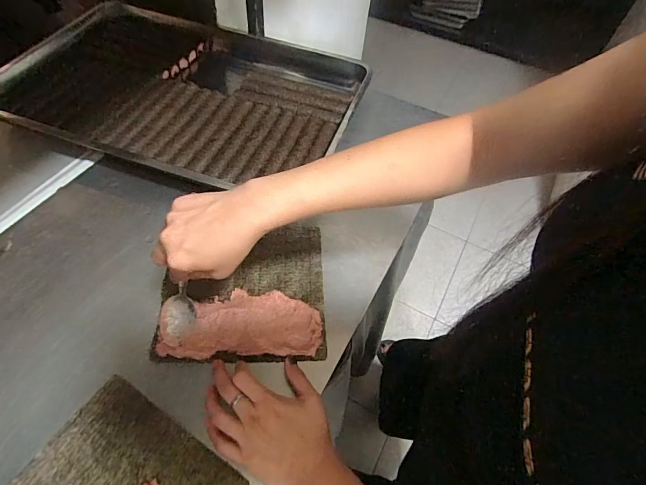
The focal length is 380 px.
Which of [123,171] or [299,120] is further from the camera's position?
[299,120]

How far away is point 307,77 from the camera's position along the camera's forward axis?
74.6 centimetres

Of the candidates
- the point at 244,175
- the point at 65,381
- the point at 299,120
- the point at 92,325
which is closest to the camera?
the point at 65,381

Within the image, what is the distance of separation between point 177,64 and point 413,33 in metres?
2.173

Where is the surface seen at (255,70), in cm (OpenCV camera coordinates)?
(-13.6, -34.7, 76.4)

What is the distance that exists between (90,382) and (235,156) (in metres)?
0.357

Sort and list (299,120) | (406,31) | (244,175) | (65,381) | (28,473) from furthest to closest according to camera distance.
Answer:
(406,31) > (299,120) > (244,175) > (65,381) > (28,473)

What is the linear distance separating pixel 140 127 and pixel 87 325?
0.325m

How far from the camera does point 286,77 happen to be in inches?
29.27

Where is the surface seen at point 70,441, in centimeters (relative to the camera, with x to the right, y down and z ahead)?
(-25.2, 19.8, 36.9)

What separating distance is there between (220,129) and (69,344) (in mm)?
379

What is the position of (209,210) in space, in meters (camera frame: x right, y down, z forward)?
(-0.101, -0.028, 0.333)

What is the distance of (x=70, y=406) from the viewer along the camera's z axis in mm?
391

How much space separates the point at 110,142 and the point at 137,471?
1.503 feet

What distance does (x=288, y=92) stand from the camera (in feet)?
2.280

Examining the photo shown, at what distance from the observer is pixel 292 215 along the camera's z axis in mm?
336

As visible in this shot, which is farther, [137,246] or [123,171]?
[123,171]

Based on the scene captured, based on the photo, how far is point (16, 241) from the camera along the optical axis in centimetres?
49.5

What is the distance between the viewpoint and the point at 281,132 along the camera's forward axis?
0.628 m

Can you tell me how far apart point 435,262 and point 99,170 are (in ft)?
3.955

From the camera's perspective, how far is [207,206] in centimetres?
33.6

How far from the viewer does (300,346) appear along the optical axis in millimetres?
439
